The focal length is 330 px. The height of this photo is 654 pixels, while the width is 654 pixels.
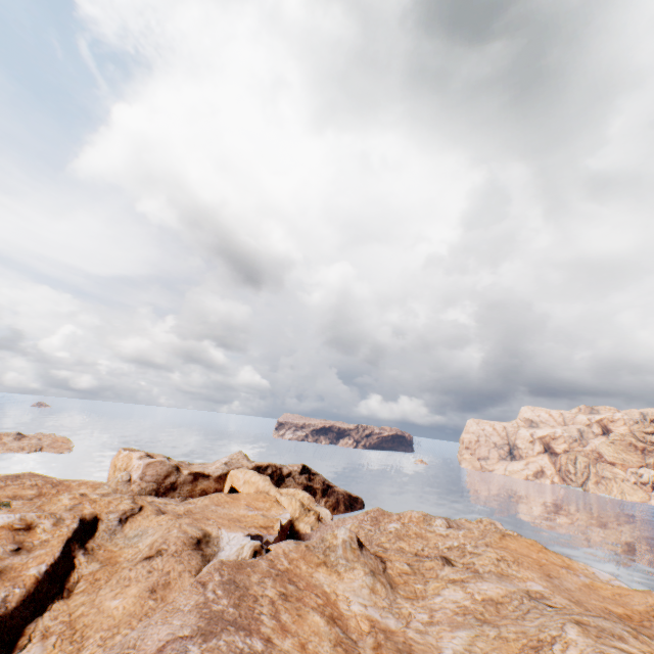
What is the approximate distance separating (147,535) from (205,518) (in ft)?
15.5

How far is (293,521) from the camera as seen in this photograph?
158ft

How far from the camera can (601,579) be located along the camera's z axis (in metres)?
28.2

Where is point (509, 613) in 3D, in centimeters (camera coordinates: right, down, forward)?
(1165, 1831, 2089)

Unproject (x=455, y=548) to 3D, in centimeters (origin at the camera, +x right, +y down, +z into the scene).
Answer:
(1294, 2233, 3300)

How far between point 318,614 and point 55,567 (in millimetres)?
17868

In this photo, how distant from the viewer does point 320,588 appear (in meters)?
22.2

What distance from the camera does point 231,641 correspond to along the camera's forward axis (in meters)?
14.6

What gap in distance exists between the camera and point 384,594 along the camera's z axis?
23047 millimetres

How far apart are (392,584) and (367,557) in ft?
8.16

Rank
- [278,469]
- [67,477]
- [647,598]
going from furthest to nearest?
1. [67,477]
2. [278,469]
3. [647,598]

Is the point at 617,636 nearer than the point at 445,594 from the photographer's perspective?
Yes

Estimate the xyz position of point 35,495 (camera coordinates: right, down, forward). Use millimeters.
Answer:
(-38280, 22056, 42906)

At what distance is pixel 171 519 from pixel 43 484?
102 feet

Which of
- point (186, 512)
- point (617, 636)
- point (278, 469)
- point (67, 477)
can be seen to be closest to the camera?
point (617, 636)

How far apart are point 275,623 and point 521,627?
14.0 meters

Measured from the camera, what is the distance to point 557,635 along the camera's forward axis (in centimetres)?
1717

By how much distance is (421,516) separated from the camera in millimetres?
49625

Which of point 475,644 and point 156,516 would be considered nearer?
point 475,644

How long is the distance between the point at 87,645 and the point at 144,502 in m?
18.3

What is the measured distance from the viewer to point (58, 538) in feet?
80.5

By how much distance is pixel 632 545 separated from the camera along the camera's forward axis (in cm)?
7694
